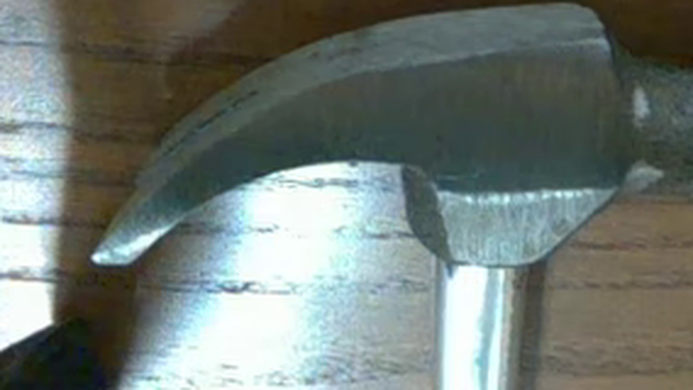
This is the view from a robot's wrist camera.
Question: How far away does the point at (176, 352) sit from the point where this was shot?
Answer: Around 0.103 metres

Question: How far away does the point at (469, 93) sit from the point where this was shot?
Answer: Around 0.064 metres

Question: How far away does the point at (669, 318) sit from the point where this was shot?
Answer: Around 0.091 metres

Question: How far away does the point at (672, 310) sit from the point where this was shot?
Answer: Around 0.090 metres

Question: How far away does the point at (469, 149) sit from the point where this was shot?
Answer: Around 0.066 metres

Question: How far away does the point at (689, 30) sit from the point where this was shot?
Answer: Around 0.071 metres

